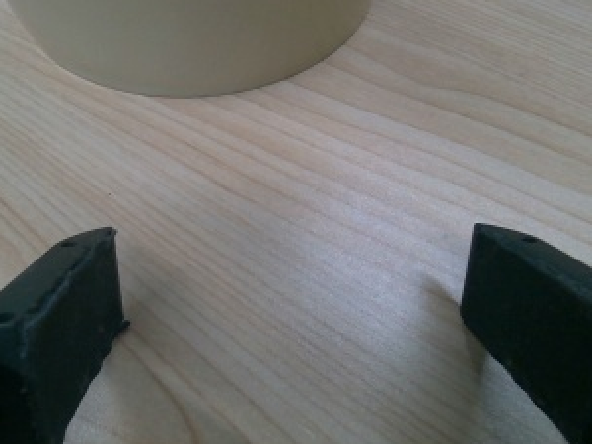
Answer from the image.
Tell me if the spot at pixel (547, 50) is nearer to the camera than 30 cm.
yes
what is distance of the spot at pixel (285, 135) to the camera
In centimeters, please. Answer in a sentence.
From the lens, the spot at pixel (285, 135) is about 12.8 cm away.
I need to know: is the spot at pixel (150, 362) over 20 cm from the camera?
no
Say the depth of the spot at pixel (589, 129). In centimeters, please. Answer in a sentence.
The z-distance from the camera to the spot at pixel (589, 129) is 13.7 cm.
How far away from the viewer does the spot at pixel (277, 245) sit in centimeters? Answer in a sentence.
Measured from the camera, the spot at pixel (277, 245) is 11.0 cm away.
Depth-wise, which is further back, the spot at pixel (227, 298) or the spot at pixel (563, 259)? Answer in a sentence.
In terms of distance to the camera, between the spot at pixel (227, 298) and the spot at pixel (563, 259) the larger belongs to the spot at pixel (227, 298).
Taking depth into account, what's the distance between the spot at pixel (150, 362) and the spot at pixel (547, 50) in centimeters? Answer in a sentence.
Taking depth into account, the spot at pixel (150, 362) and the spot at pixel (547, 50) are 16.0 cm apart.
